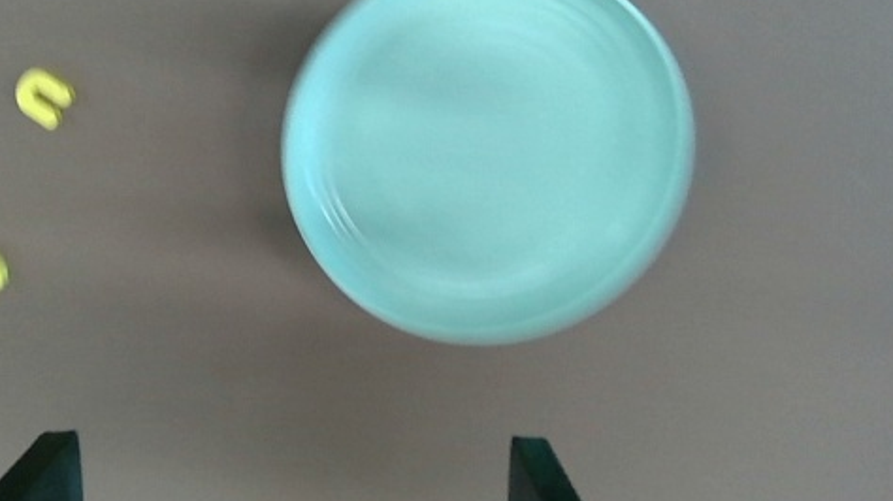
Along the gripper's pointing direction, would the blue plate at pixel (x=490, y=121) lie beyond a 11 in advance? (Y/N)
N
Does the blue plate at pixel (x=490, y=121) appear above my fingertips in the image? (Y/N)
Y
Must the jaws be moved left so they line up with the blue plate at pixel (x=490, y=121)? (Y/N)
N
